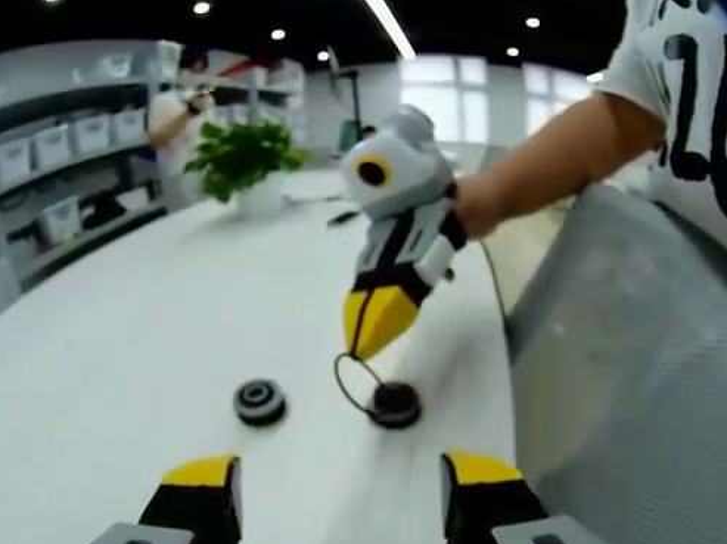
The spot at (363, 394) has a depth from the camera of 25.0 centimeters.
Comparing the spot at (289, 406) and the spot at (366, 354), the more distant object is the spot at (289, 406).
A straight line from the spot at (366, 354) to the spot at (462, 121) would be 538.8 centimeters long.
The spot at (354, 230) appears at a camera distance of 68.0 centimeters.
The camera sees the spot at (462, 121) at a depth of 462.2 centimeters.
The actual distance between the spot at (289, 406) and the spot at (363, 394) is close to 6.3 centimeters.
